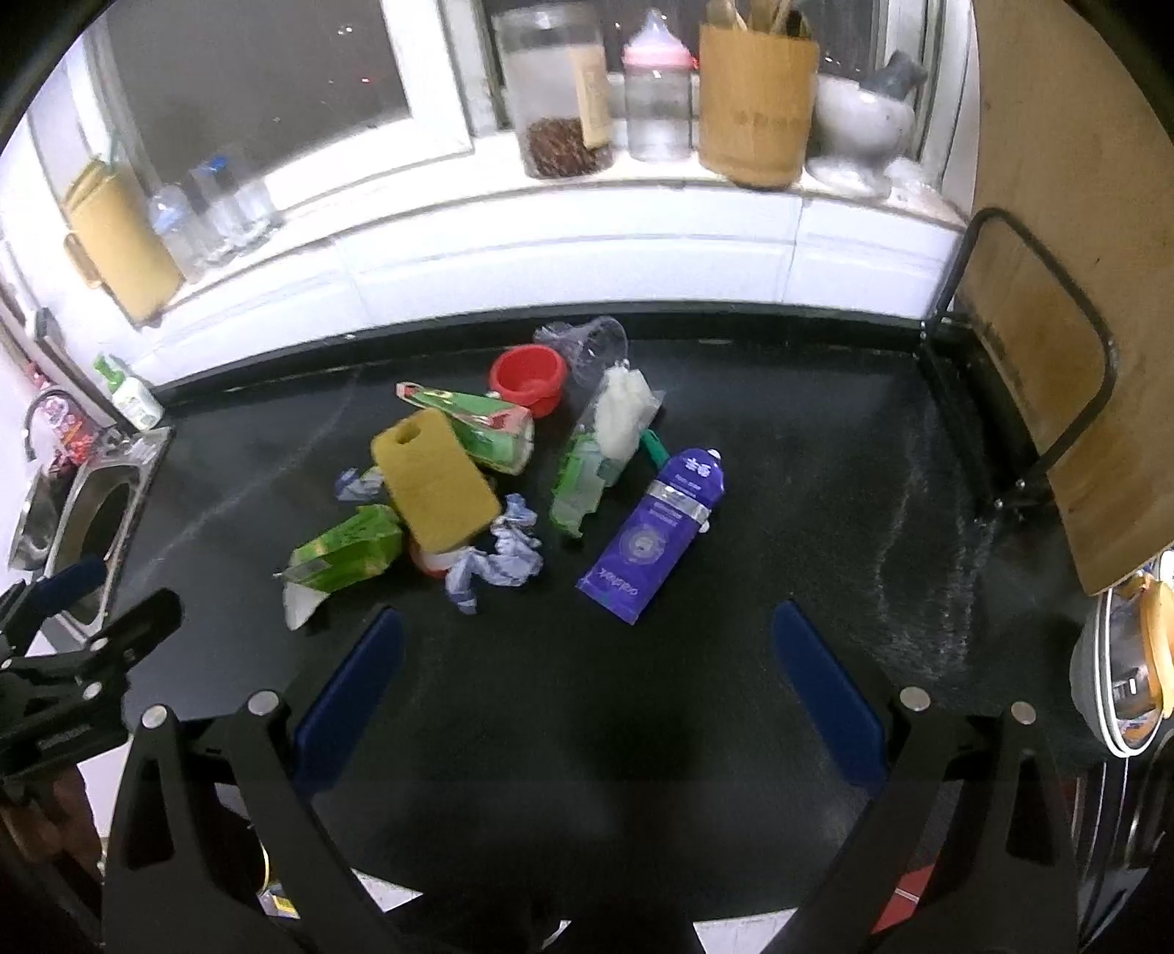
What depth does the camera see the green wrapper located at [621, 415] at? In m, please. Approximately 0.327m.
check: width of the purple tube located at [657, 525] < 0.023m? No.
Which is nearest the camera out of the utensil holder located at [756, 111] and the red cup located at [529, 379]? The utensil holder.
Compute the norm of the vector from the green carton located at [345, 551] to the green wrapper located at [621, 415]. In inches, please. Approximately 9.2in.
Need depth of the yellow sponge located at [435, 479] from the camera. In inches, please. Approximately 12.4in.
